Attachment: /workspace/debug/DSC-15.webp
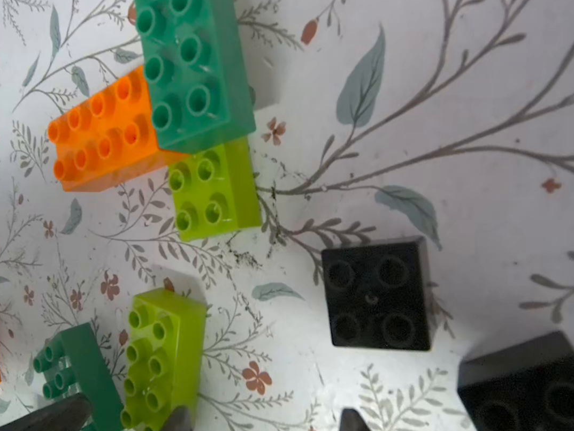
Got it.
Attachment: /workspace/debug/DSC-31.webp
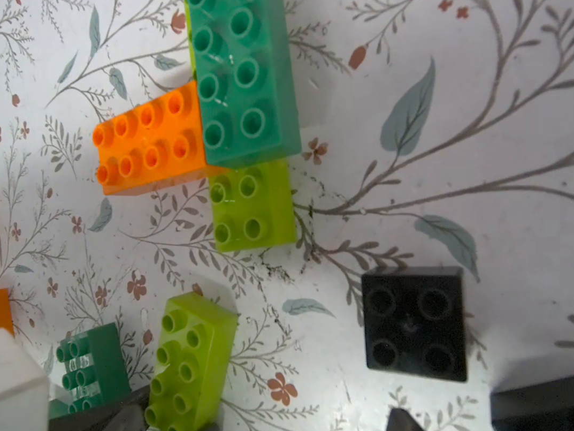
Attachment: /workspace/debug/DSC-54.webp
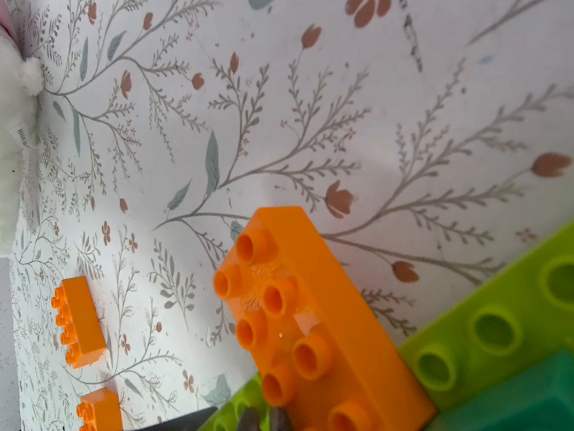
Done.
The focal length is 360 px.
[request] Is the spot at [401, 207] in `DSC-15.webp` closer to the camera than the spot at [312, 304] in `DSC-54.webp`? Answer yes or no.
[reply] No
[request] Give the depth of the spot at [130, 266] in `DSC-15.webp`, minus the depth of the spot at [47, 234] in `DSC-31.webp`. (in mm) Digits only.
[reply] -58
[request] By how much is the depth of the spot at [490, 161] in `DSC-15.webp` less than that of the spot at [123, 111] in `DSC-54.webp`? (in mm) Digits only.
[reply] 113
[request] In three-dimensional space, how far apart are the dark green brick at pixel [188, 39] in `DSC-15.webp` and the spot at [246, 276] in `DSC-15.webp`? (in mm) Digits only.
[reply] 93
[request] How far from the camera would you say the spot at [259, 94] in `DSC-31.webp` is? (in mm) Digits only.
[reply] 125
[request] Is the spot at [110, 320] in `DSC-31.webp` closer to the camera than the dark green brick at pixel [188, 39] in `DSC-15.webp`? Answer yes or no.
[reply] No
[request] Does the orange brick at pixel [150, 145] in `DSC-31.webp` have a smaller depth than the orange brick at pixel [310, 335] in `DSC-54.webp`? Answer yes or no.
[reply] No
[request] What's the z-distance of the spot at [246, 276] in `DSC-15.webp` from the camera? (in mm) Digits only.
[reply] 163
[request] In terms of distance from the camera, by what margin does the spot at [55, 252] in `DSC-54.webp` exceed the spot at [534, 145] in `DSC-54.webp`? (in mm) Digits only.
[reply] 271
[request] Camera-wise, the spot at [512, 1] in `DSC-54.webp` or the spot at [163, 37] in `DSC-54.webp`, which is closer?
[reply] spot at [512, 1] in `DSC-54.webp`
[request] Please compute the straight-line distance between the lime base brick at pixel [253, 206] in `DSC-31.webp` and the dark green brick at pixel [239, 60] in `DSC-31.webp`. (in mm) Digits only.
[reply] 52
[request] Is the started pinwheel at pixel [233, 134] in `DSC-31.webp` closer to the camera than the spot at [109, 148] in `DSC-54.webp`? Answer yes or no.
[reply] Yes
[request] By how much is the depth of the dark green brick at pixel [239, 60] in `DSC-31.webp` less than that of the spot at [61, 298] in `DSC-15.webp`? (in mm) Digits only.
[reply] 102
